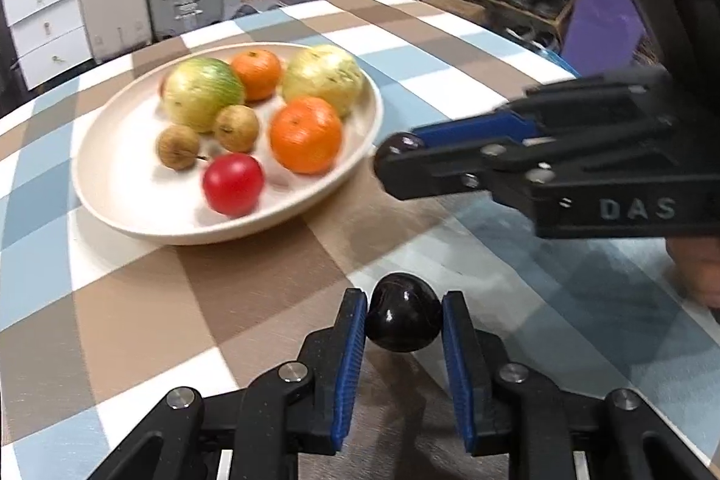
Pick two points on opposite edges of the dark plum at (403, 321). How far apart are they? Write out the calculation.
Actual span: about 2.6 cm
Endpoints: (398, 352), (412, 275)
Apparent span = sqrt((412 - 398)^2 + (352 - 275)^2) = 78 px
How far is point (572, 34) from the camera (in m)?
1.232
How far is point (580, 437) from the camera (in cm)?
6.4
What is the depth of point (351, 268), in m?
0.166
